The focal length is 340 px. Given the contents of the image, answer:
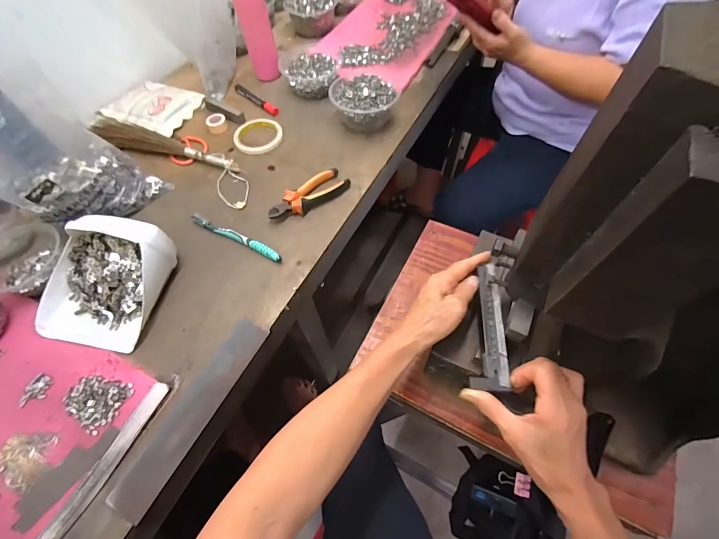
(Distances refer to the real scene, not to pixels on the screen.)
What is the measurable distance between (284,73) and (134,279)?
0.521 metres

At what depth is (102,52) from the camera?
2.383ft

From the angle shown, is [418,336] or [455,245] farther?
[455,245]

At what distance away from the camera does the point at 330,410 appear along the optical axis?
327 mm

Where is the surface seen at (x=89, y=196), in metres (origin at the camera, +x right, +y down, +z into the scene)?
(-0.423, -0.115, 0.536)

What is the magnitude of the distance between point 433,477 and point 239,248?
71.0 centimetres

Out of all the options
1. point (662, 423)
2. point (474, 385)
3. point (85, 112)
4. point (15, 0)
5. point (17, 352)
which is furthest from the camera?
point (85, 112)

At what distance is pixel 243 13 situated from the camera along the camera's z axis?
67.9 cm

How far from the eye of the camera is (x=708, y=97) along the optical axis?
0.516 ft

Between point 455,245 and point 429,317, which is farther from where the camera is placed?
point 455,245

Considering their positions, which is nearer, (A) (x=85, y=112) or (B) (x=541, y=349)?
(B) (x=541, y=349)

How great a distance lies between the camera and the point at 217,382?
0.443 meters

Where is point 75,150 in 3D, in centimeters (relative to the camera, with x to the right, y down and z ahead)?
(-47.4, -19.9, 57.1)

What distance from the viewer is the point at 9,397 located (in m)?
0.431

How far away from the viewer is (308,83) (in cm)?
73.0

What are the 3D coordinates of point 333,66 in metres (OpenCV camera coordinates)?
(-0.056, -0.435, 0.734)

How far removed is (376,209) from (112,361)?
1.085 m

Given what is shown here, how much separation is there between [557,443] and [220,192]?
0.608 m

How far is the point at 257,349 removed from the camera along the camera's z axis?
0.468 metres

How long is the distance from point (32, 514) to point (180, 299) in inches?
10.90

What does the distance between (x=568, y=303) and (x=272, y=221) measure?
1.486ft

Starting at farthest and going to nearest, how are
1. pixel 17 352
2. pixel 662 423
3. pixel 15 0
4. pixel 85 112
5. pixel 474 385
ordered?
pixel 85 112 → pixel 15 0 → pixel 17 352 → pixel 662 423 → pixel 474 385

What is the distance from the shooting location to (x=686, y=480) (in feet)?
2.992
